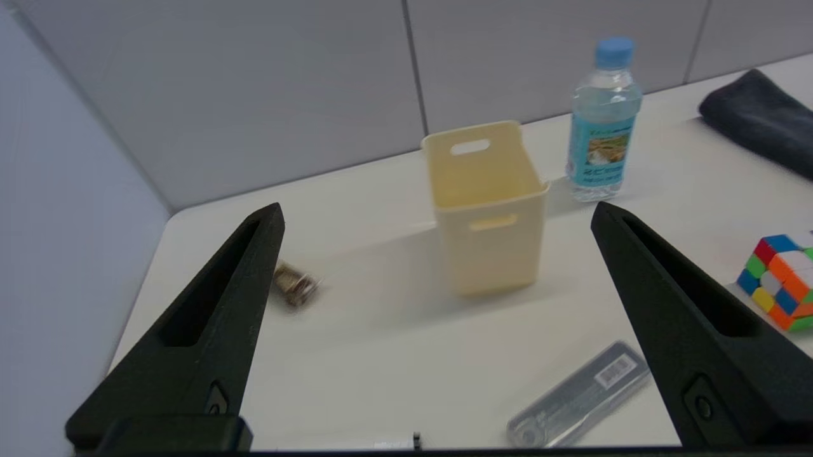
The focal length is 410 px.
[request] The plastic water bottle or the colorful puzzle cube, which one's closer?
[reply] colorful puzzle cube
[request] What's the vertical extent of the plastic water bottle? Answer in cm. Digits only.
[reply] 17.4
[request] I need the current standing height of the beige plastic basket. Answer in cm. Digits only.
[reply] 12.2
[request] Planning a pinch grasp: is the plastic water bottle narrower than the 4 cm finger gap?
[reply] no
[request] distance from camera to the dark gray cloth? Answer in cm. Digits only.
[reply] 50.2
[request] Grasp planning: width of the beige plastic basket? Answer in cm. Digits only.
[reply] 8.9
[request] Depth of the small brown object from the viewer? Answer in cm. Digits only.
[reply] 43.7
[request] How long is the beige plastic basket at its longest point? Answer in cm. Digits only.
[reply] 16.7
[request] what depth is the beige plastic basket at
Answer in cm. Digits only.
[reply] 47.1
